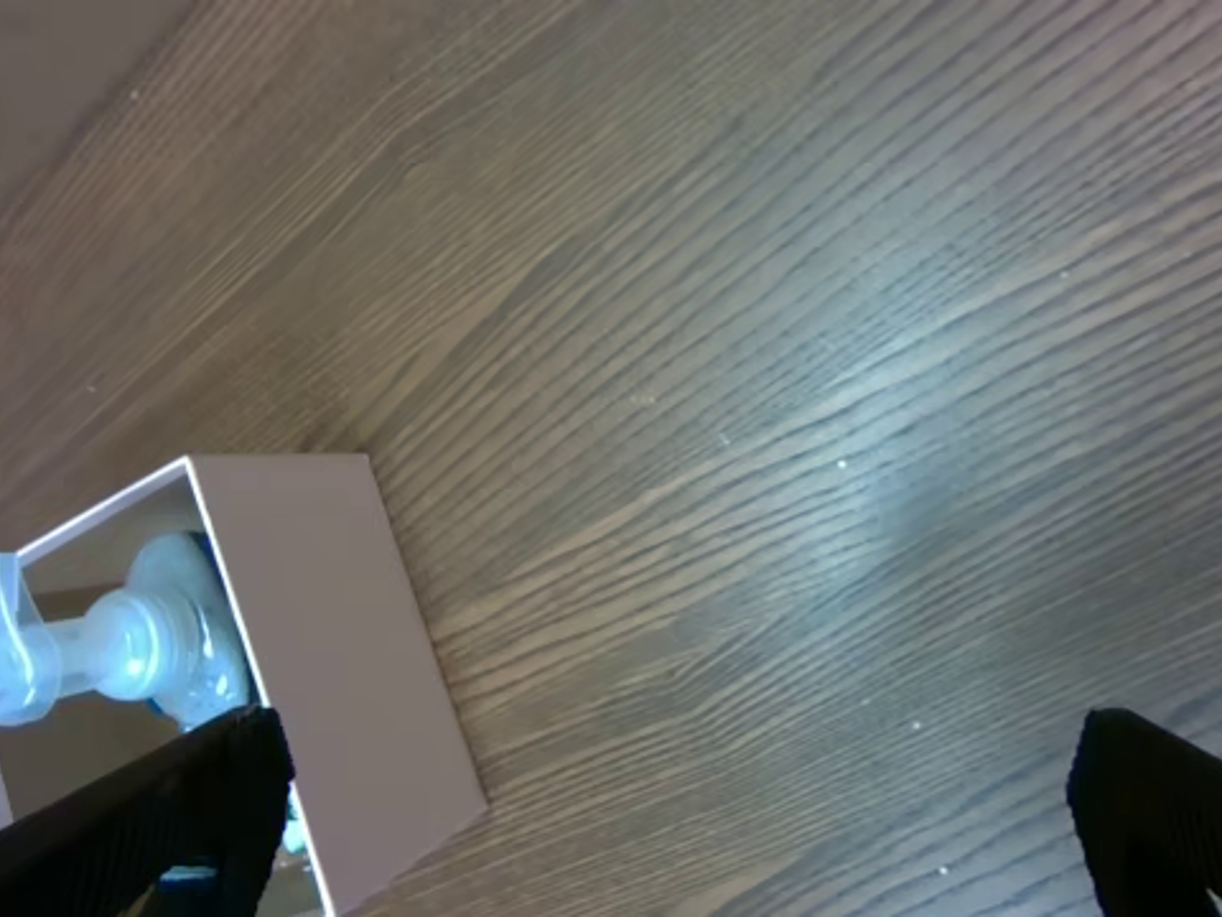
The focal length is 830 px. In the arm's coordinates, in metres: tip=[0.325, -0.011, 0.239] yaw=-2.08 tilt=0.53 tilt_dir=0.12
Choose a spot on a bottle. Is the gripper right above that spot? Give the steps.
Bottle: at (151, 648)
Where the gripper would land: (877, 540)
Gap right in the picture ≈ -0.249 m
Gap up in the picture ≈ -0.040 m
Picture right, in the arm's axes = (cos(yaw), sin(yaw)) = (cos(-2.08), sin(-2.08)) = (-0.487, -0.873)
Picture up, in the arm's axes = (-sin(yaw), cos(yaw)) = (0.873, -0.487)
Move = gap right × picture right + gap up × picture up = -0.249 × (-0.487, -0.873) + (-0.040) × (0.873, -0.487) = (0.086, 0.237) m
Target = tip + move = (0.325, -0.011) + (0.086, 0.237) = (0.411, 0.226) m
Length of the move = √(0.086² + 0.237²) = 0.252 m
Lined up (within 0.02 m)? 0.252 ≥ 0.02, so no
